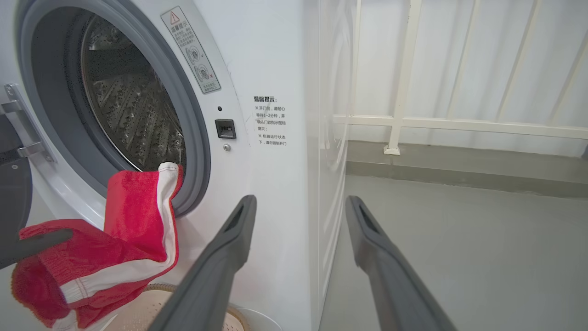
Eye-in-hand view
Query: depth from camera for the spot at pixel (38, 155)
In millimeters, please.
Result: 392
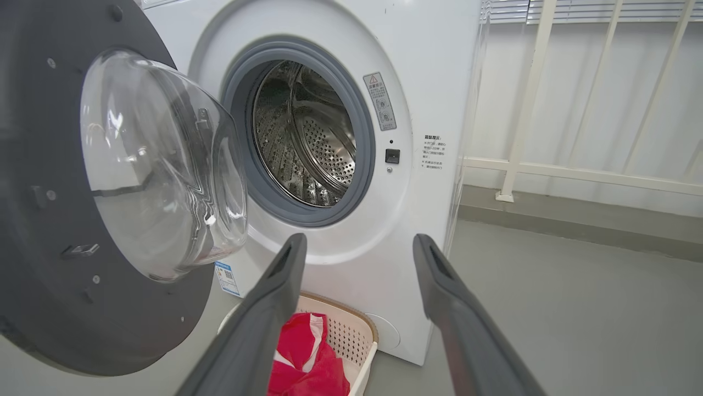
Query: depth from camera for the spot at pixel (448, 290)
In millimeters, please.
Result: 77
